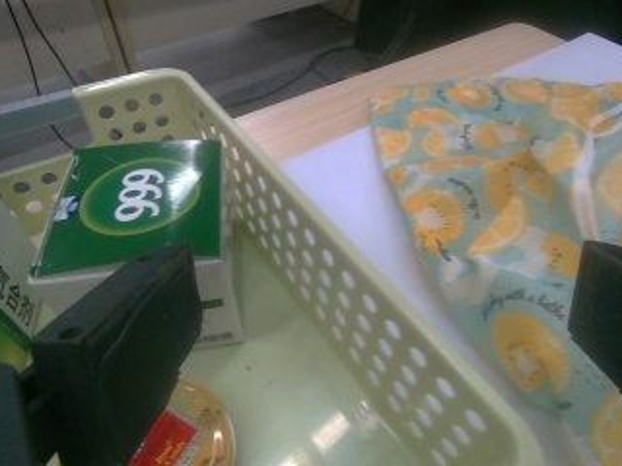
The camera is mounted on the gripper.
the spot at pixel (284, 49) depth value (cm)	189.9
the spot at pixel (98, 257) / the spot at pixel (113, 133) distance (cm)	12.6
the spot at pixel (424, 212) camera depth (cm)	27.0
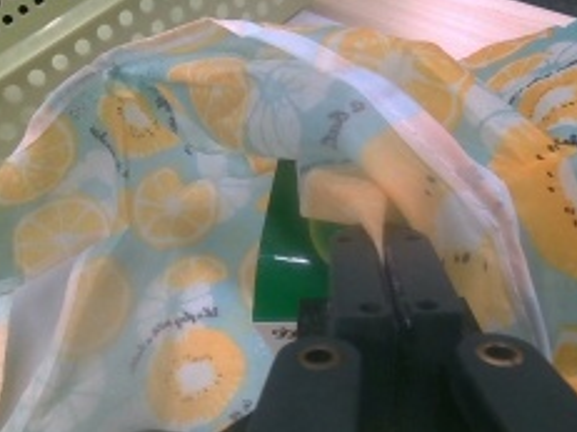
the spot at pixel (553, 233) depth value (cm)	12.2
the spot at pixel (390, 315) / the spot at pixel (43, 11) distance (cm)	49.1
the spot at pixel (43, 11) camera depth (cm)	47.6
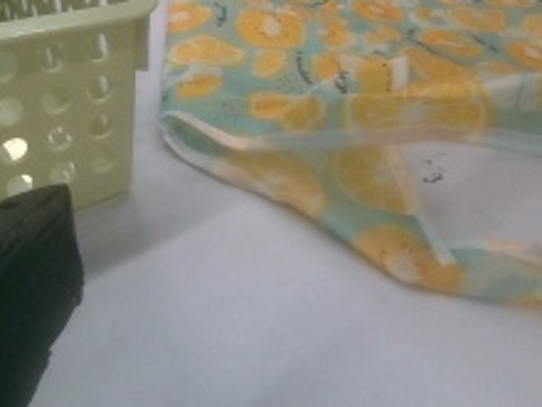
the spot at pixel (370, 307) depth value (cm)	19.5
the spot at pixel (99, 11) / the spot at pixel (99, 104) distance (cm)	3.5
the spot at pixel (99, 104) camera depth (cm)	18.3
